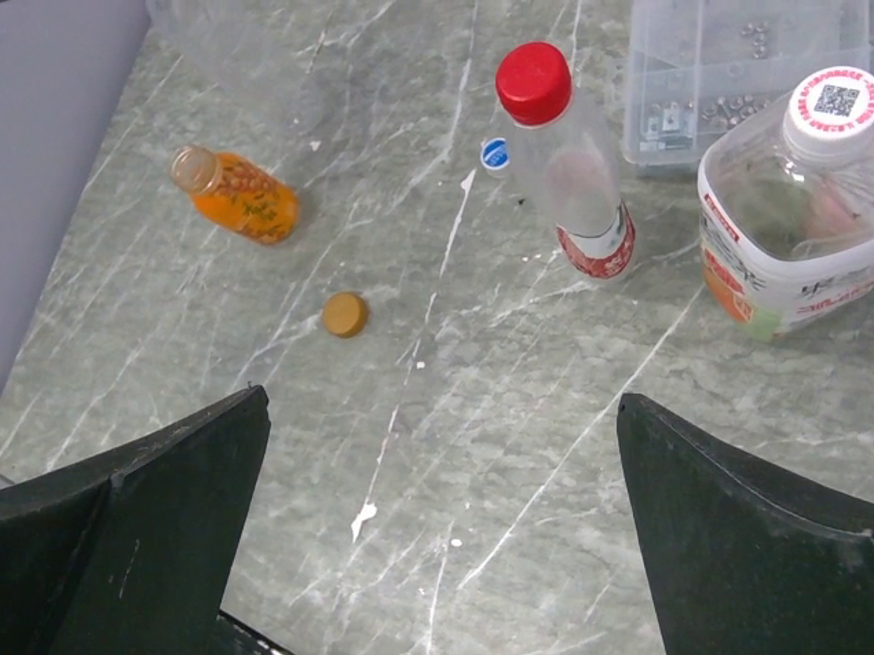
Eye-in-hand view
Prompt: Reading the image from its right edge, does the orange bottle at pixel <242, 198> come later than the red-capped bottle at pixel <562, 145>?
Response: yes

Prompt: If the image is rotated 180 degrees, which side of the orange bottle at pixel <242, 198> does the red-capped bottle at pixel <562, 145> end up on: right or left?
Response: left

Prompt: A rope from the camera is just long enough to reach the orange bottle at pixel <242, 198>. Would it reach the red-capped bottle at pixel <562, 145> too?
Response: yes

